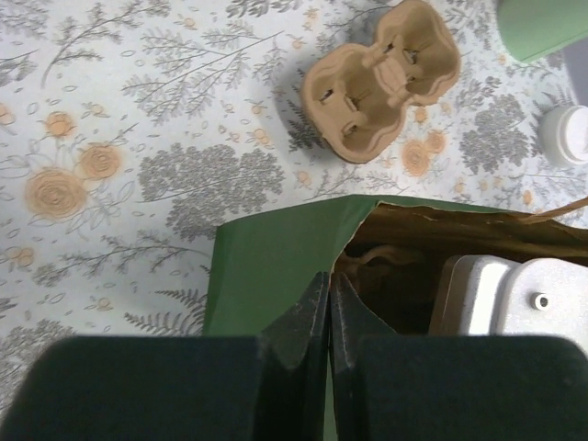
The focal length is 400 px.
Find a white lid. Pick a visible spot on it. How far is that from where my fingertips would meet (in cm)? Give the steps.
Where the fingertips would meet: at (331, 274), depth ≈ 14.9 cm
White lid: at (582, 128), depth ≈ 58.1 cm
Forward = object depth − fingertip depth = 58.1 − 14.9 = 43.2 cm
Right of the fingertips ≈ 36.7 cm
Down from the fingertips ≈ -16.2 cm
Total distance = √(forward² + right² + down²) = √(43.2² + 36.7² + (-16.2)²) = 59.0 cm
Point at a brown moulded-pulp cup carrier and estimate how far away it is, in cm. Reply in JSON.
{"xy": [366, 82], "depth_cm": 41.0}
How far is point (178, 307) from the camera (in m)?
0.346
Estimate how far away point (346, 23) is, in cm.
44.6
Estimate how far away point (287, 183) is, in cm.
40.1
